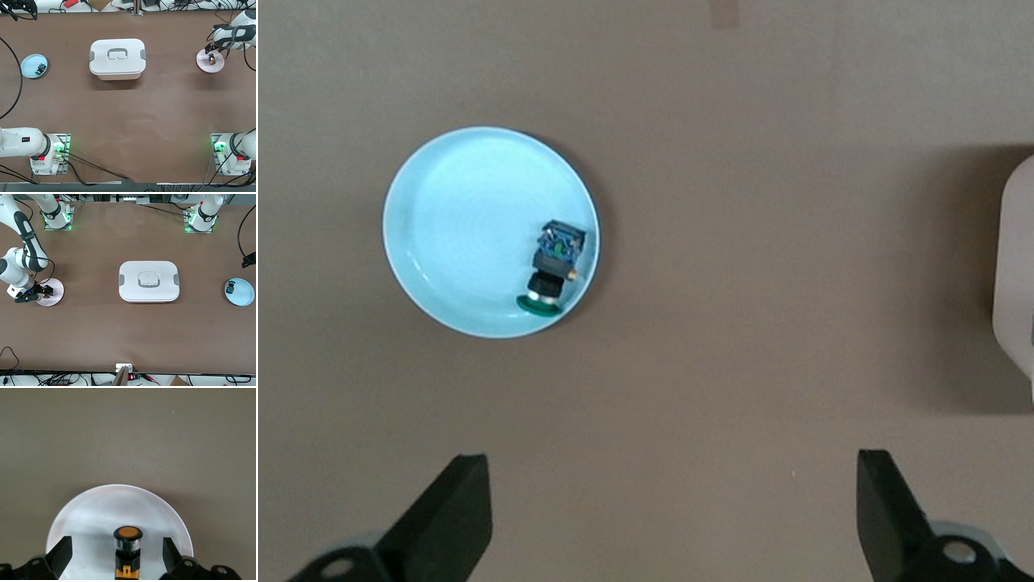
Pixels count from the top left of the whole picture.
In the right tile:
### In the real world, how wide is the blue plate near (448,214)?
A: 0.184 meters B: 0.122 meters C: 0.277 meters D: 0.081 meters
A

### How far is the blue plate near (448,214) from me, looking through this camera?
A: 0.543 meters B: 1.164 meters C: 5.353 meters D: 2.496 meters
A

